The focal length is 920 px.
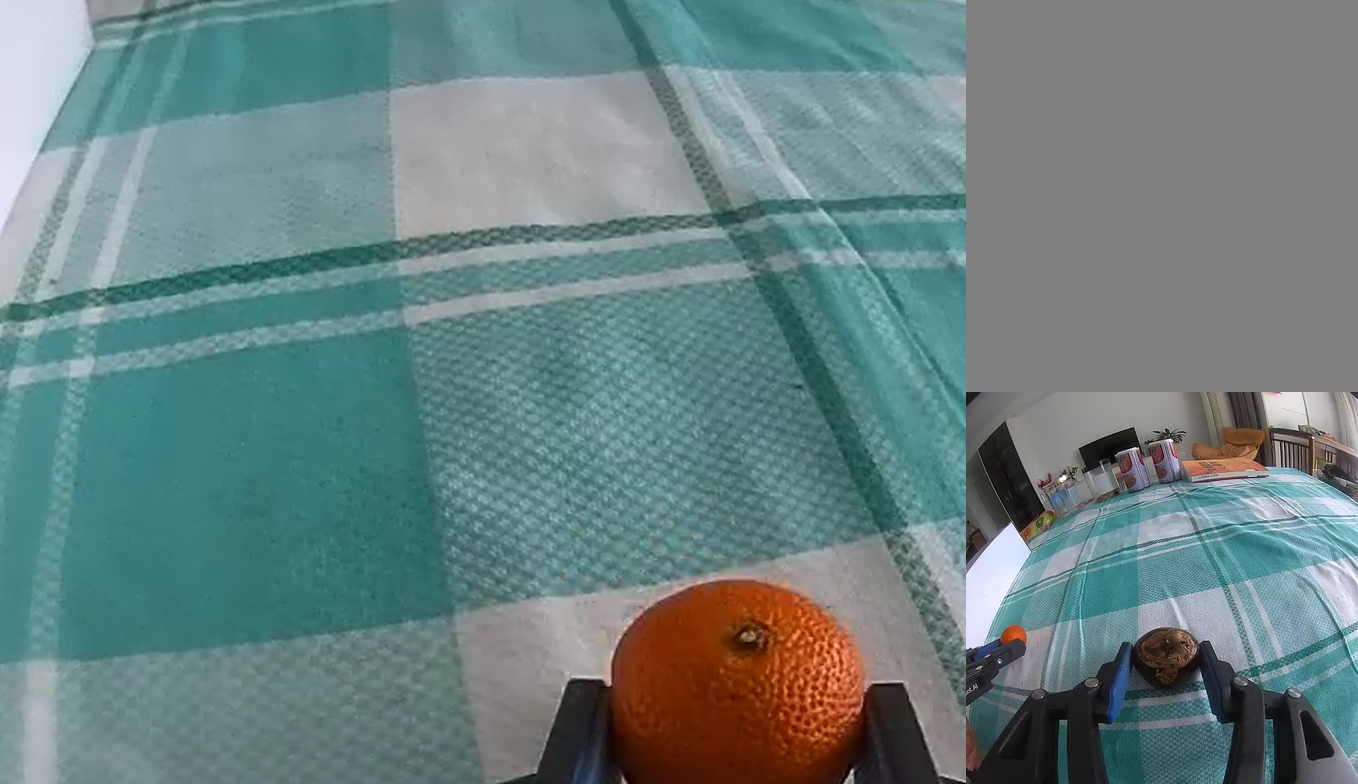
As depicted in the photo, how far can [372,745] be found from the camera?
0.137m

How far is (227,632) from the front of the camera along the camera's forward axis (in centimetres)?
15.2

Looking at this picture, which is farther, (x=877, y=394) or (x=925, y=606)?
(x=877, y=394)

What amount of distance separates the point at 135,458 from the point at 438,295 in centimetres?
7.5

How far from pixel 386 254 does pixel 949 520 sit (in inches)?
5.42

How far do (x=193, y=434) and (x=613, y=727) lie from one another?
112mm

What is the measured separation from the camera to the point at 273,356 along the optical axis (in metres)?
0.196

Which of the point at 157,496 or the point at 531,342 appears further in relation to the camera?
the point at 531,342

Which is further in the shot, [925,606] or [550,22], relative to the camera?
[550,22]

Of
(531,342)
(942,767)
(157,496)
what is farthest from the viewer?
(531,342)

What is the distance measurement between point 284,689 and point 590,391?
83mm

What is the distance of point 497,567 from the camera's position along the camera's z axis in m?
0.158

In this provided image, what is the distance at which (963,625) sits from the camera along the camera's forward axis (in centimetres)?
14.2

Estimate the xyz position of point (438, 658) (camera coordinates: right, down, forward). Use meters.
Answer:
(-0.008, 0.043, 0.147)

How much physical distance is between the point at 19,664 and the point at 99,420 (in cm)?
5.6

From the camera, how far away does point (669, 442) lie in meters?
0.175

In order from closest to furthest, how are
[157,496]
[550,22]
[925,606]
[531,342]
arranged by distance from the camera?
[925,606], [157,496], [531,342], [550,22]

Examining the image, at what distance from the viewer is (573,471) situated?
0.171m

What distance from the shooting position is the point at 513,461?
0.568 ft

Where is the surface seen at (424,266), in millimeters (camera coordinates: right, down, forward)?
(-14, -29, 214)

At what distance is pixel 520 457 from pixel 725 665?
3.12 inches

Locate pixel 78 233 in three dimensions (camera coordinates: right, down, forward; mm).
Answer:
(-113, -44, 234)

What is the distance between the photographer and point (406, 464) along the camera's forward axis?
0.572 feet
